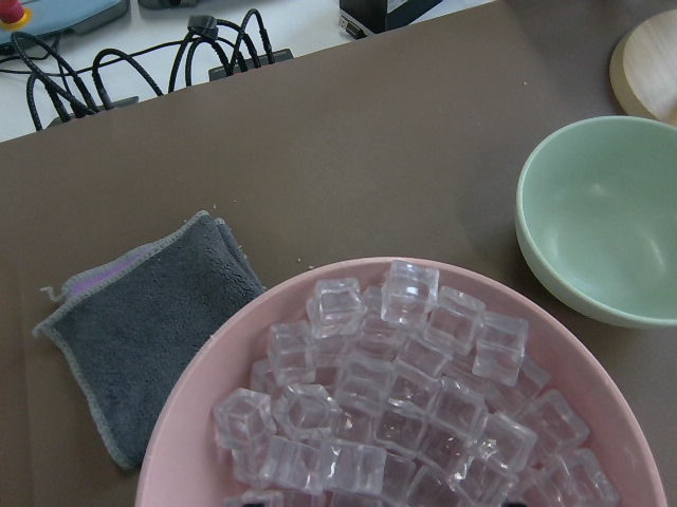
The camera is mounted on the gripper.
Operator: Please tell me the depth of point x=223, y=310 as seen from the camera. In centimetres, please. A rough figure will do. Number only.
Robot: 31
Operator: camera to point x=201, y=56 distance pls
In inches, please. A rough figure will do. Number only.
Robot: 22
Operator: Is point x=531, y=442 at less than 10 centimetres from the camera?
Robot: Nope.
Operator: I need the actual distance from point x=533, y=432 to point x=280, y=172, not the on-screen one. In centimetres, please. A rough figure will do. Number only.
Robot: 24
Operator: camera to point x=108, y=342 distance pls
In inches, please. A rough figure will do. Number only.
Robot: 12
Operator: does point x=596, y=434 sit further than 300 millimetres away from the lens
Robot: Nope.
